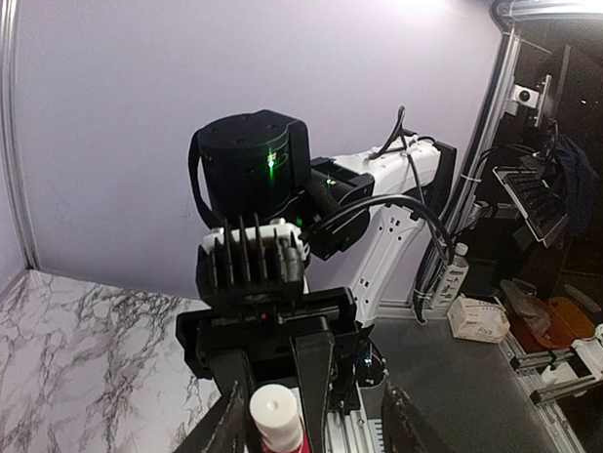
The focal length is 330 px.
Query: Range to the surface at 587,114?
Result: 1153 millimetres.
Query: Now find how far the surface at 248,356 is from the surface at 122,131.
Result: 577 millimetres.
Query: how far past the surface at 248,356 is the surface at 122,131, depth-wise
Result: 404 millimetres.
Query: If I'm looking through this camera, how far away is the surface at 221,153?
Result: 181 millimetres.
